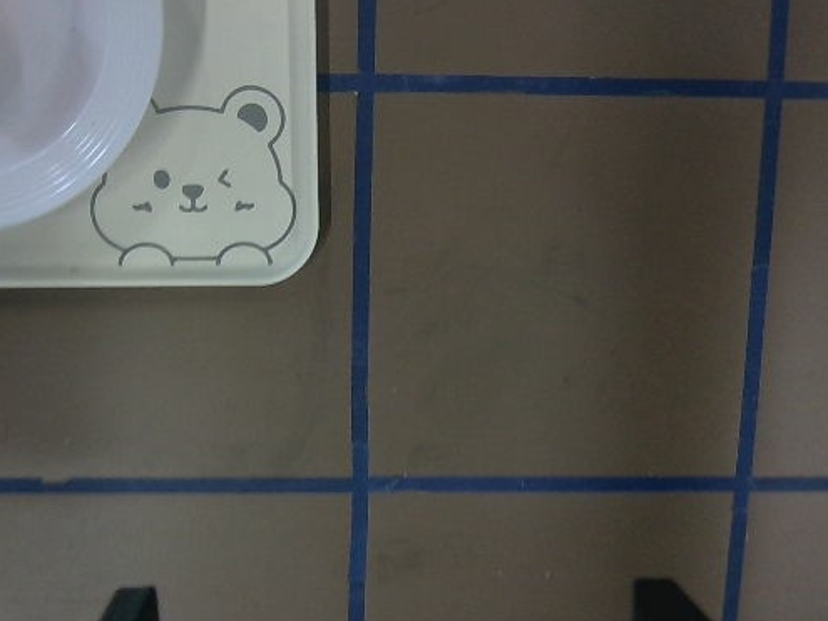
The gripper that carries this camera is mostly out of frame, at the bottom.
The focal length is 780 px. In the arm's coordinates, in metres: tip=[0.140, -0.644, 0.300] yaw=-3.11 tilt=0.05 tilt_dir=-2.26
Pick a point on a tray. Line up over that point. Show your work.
Tray: pixel (208, 201)
Where the gripper would land: (338, 379)
Gap right in the picture: about -0.073 m
Gap up in the picture: about 0.105 m
Picture right, in the arm's axes = (cos(yaw), sin(yaw)) = (cos(-3.11), sin(-3.11)) = (-1.000, -0.032)
Picture up, in the arm's axes = (-sin(yaw), cos(yaw)) = (0.032, -1.000)
Move = gap right * picture right + gap up * picture up = -0.073 * (-1.000, -0.032) + 0.105 * (0.032, -1.000) = (0.076, -0.103) m
New position = tip + move = (0.140, -0.644) + (0.076, -0.103) = (0.216, -0.747) m
Length of the move = sqrt(0.076^2 + (-0.103)^2) = 0.128 m
Lined up before moving (within 0.02 m)? 0.128 >= 0.02, so no
